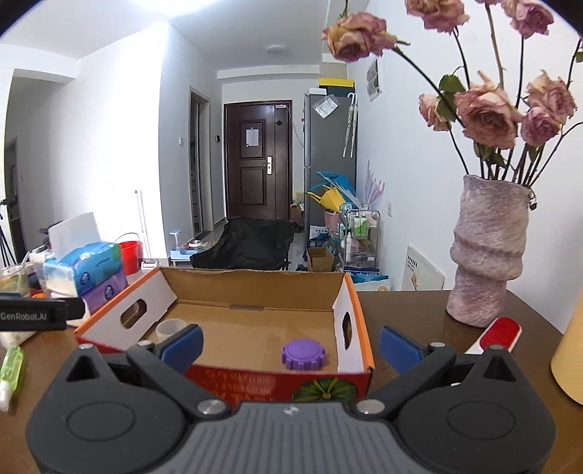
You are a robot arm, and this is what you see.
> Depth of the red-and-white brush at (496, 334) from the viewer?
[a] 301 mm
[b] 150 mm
[a]
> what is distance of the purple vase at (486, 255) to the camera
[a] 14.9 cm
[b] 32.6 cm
[b]
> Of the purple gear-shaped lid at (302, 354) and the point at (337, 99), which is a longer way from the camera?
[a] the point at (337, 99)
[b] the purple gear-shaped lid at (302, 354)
[a]
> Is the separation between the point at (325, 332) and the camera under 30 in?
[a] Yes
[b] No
[a]
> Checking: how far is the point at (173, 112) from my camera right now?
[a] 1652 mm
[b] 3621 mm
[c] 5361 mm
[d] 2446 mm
[d]
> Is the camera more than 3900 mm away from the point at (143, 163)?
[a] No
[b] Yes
[a]
